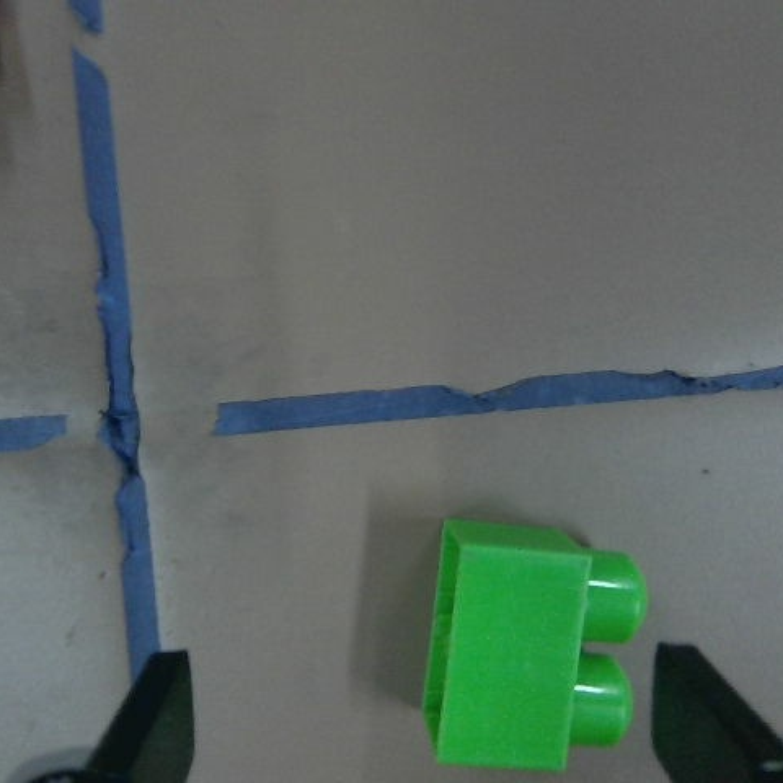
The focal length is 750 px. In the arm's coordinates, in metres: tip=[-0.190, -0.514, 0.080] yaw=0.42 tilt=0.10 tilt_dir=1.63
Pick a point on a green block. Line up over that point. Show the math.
Green block: at (516, 694)
Where the gripper would land: (392, 577)
Error right in the image ≈ 0.032 m
Error up in the image ≈ -0.025 m
Image right, in the arm's axes = (cos(yaw), sin(yaw)) = (cos(0.42), sin(0.42)) = (0.913, 0.408)
Image up, in the arm's axes = (-sin(yaw), cos(yaw)) = (-0.408, 0.913)
Move = error right × image right + error up × image up = 0.032 × (0.913, 0.408) + (-0.025) × (-0.408, 0.913) = (0.039, -0.010) m
Goal = tip + move = (-0.190, -0.514) + (0.039, -0.010) = (-0.151, -0.524) m
Distance to move = √(0.039² + (-0.010)²) = 0.040 m
Already lined up (within 0.02 m)? 0.040 ≥ 0.02, so no
